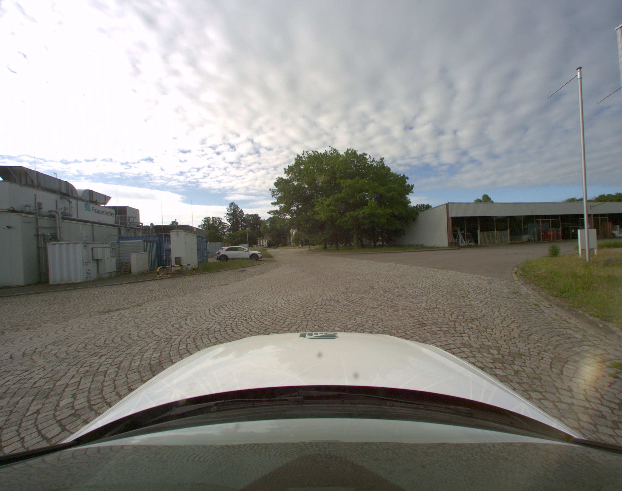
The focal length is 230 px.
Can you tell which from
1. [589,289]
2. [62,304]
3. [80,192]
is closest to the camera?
[589,289]

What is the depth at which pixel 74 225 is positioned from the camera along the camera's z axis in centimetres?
1442

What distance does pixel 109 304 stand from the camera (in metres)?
7.65

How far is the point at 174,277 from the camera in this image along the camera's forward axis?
43.4 feet

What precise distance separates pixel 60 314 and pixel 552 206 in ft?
163

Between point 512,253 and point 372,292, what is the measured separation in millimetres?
16447

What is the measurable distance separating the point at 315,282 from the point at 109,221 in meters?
19.5

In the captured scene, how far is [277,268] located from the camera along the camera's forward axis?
16.7m

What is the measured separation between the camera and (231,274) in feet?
45.6

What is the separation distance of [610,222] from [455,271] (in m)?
50.8

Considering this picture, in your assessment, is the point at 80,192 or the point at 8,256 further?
the point at 80,192

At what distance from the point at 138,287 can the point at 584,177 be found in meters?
20.0

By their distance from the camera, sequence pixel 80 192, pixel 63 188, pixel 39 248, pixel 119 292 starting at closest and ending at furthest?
pixel 119 292, pixel 39 248, pixel 63 188, pixel 80 192

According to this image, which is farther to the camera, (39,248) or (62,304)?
(39,248)

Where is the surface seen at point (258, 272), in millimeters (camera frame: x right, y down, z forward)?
(-3560, 1776, 14551)

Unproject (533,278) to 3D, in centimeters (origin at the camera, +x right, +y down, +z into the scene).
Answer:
(660, 104, 706)

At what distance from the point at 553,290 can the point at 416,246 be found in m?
26.9

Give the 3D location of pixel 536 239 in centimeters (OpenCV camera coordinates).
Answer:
(3143, -63, 3303)

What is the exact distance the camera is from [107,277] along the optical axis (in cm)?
1309

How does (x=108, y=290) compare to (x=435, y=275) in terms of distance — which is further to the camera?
(x=108, y=290)

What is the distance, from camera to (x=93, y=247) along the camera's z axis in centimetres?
1259

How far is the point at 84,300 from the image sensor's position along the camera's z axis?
27.5ft

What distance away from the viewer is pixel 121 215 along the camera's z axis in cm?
2051
